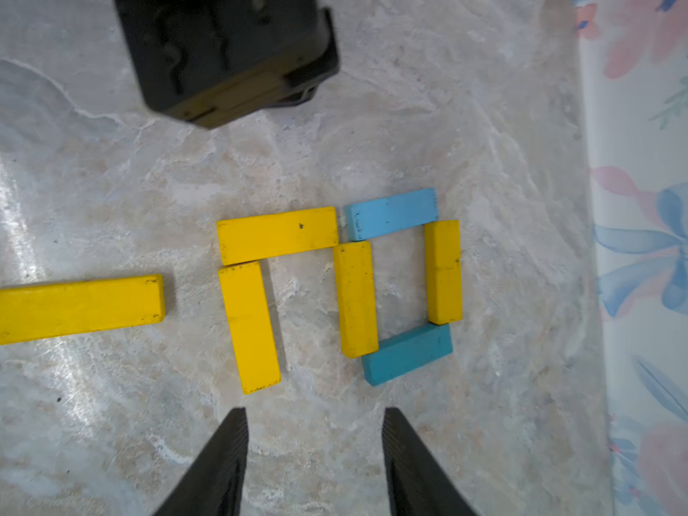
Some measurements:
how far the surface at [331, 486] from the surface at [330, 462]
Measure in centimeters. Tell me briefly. Roughly 2.1 centimeters in a straight line.
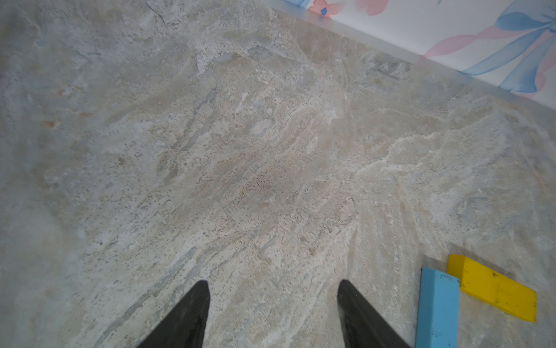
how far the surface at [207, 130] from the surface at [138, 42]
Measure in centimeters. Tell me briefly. Roughly 10.9 centimeters in a straight line.
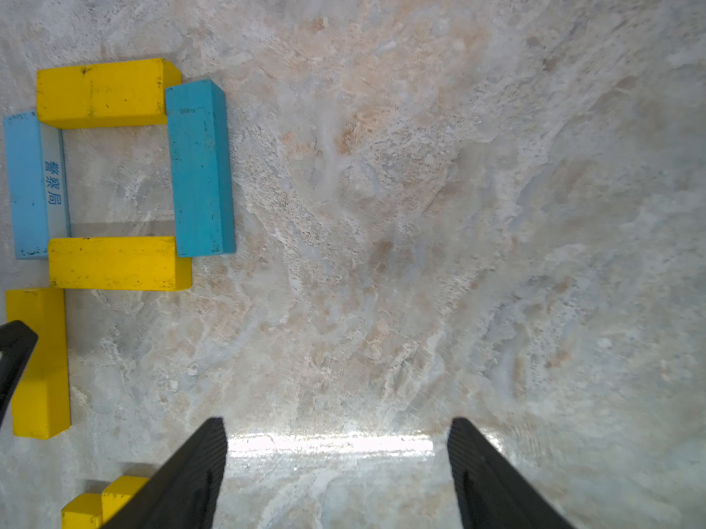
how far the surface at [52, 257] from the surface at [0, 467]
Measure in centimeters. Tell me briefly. Roughly 16.3 centimeters in a straight line.
